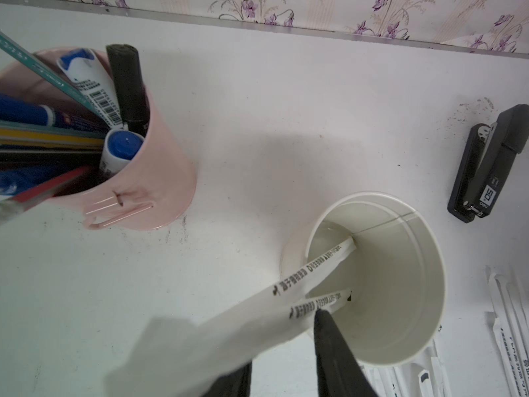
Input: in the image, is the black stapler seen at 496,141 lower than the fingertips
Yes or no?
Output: no
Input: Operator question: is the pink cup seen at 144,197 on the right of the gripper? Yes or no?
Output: no
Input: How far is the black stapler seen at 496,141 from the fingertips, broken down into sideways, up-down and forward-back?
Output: right 259 millimetres / up 19 millimetres / forward 213 millimetres
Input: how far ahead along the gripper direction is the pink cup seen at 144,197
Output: 79 millimetres
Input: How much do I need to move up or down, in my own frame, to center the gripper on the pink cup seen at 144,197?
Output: up 15 millimetres
